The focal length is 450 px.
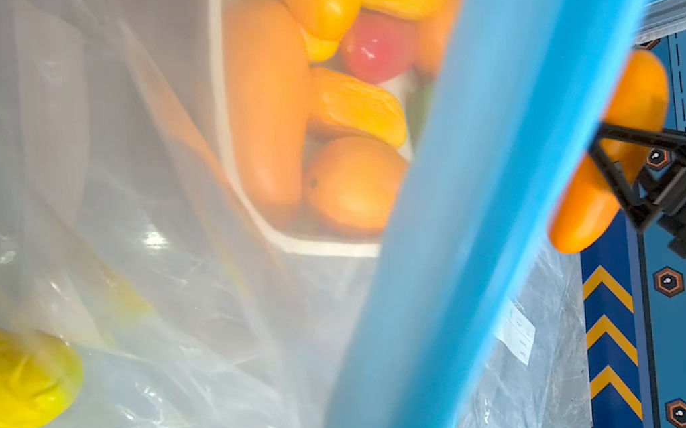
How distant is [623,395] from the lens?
2.531ft

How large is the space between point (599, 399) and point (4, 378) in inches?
34.72

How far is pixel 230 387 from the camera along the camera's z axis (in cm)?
34.3

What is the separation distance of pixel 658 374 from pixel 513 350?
0.343 metres

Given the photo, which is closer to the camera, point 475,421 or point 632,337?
point 475,421

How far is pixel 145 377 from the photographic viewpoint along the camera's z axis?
30.8cm

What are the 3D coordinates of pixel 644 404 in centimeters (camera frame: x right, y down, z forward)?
(51.5, 30.3, 74.6)

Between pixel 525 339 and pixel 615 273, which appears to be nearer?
pixel 525 339

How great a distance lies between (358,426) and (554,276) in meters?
0.679

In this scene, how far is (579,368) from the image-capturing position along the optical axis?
2.329 feet

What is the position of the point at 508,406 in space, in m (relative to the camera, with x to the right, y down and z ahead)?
(0.214, 0.231, 0.575)

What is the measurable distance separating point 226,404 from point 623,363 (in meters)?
0.734

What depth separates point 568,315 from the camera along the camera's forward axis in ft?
2.303

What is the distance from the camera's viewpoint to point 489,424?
546 mm

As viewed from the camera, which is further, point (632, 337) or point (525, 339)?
point (632, 337)

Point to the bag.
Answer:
(17,151)

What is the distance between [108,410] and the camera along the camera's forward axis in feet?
0.963

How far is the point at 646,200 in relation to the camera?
295 mm
